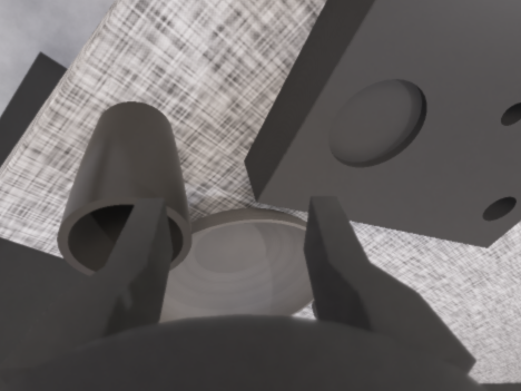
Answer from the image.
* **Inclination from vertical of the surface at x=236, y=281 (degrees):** 66°
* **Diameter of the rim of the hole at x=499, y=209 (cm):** 2.2 cm
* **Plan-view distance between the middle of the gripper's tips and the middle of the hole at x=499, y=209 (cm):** 20.6 cm
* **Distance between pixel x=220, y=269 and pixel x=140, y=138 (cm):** 15.8 cm
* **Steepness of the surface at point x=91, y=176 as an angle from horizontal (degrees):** 88°
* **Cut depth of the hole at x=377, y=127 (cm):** 0.5 cm
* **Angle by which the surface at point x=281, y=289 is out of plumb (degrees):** 50°
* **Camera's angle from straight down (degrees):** 45°
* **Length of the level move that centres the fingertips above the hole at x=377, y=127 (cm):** 8.1 cm
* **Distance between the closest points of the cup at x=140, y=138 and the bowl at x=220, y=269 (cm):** 2.9 cm
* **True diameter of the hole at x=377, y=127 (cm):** 4.9 cm
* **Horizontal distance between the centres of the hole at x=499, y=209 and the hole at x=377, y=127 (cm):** 13.0 cm
